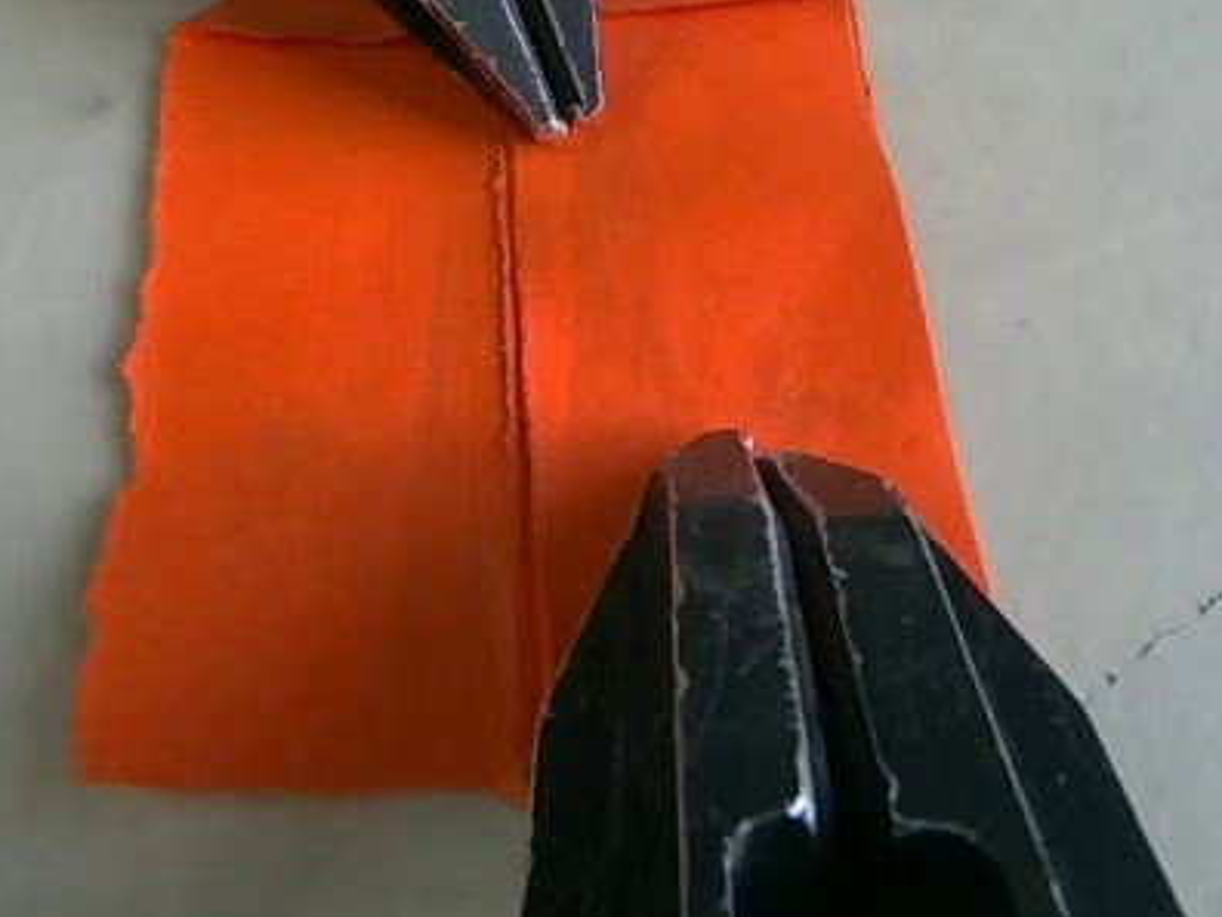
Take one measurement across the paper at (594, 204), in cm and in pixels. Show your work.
True size ≈ 7.4 cm
Opposite edges: (145, 297), (877, 147)
Size in the image = √((877 - 145)² + (297 - 147)²) = 747 px
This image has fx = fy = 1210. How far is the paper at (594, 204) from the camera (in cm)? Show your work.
Distance = focal length × true size / size in the image = 1210 × 7.4 / 747 = 12.0 cm
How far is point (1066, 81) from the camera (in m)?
0.13
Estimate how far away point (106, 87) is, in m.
0.12
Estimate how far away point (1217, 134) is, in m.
0.13
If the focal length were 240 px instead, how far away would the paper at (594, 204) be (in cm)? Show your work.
Distance = focal length × true size / size in the image = 240 × 7.4 / 747 = 2.4 cm
